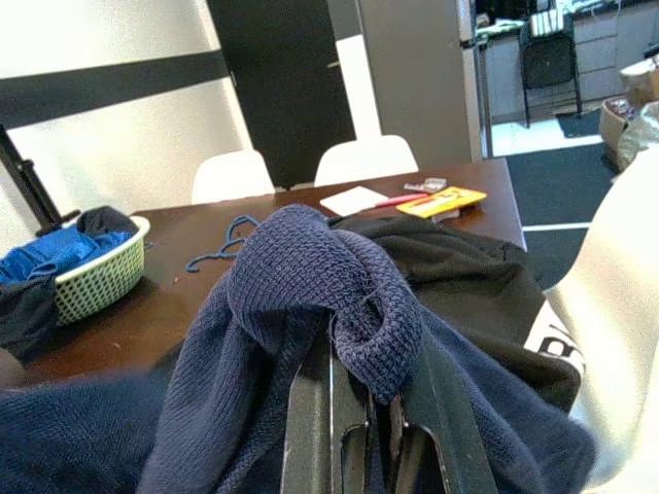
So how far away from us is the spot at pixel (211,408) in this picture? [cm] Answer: Roughly 9.7 cm
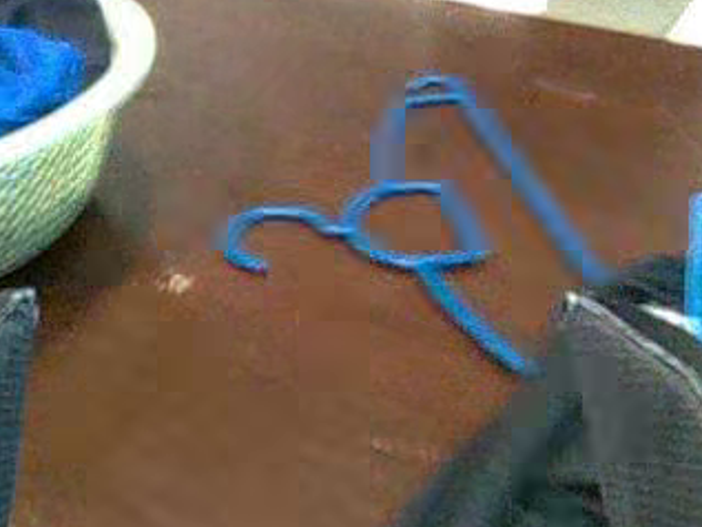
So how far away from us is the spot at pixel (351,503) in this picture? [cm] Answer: Roughly 32.5 cm
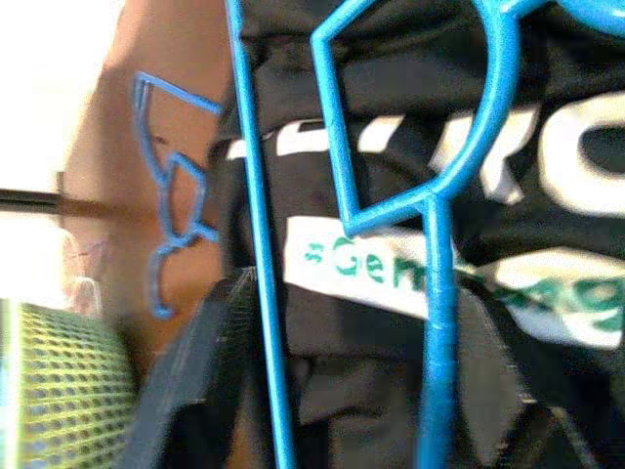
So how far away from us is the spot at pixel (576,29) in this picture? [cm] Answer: Roughly 9.1 cm
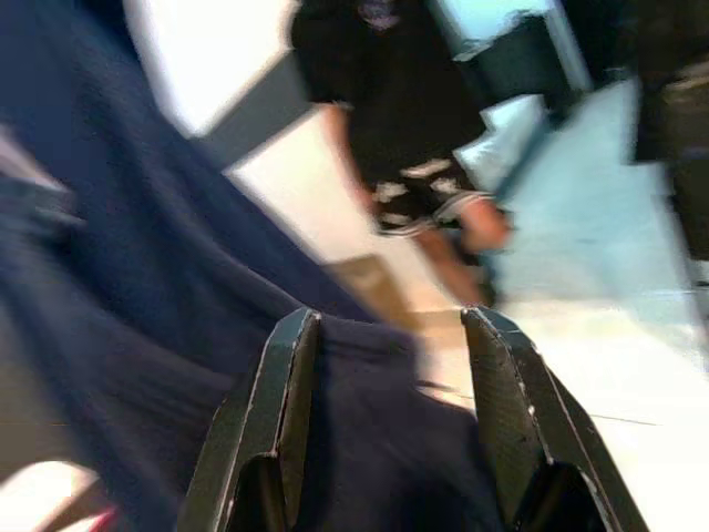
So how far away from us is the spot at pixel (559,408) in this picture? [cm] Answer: Roughly 7.3 cm
